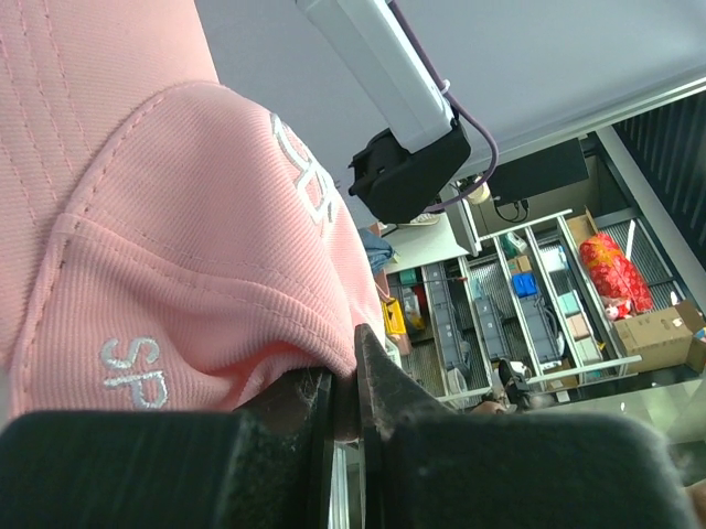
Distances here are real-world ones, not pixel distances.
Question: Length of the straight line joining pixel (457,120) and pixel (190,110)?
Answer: roughly 34.3 cm

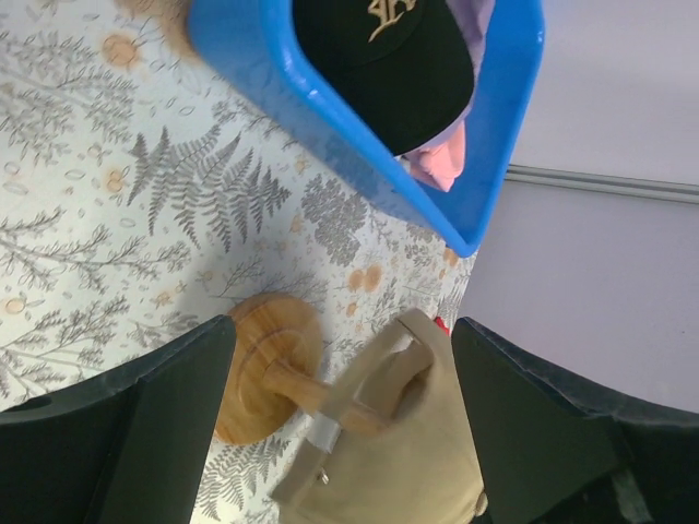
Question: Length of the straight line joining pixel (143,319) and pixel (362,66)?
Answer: roughly 25.5 cm

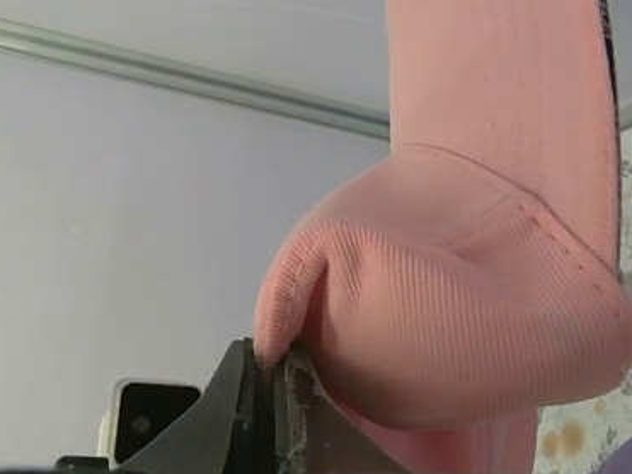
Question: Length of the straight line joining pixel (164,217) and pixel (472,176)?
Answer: roughly 71.4 cm

